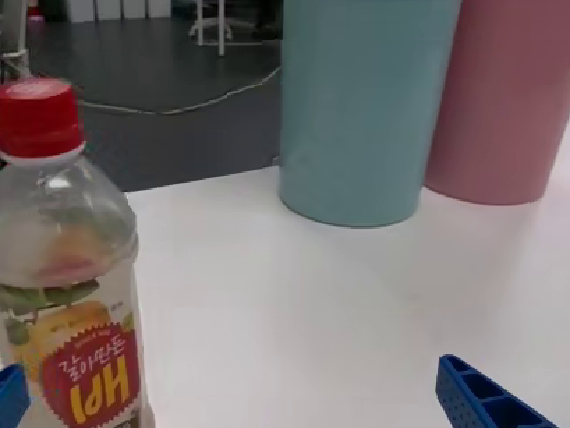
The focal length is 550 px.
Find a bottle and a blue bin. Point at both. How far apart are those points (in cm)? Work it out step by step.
Bottle: pixel (55, 257), depth ~ 20.5 cm
Blue bin: pixel (364, 81), depth ~ 46.0 cm
Gap in the image plane ~ 22.0 cm
Depth gap = 46.0 - 20.5 = 25.5 cm
Total distance = sqrt(gap in the image plane**2 + depth gap**2) = sqrt(22.0**2 + 25.5**2) = 33.7 cm
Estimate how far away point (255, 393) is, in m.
0.343
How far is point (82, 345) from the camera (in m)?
0.226
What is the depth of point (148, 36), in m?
6.033
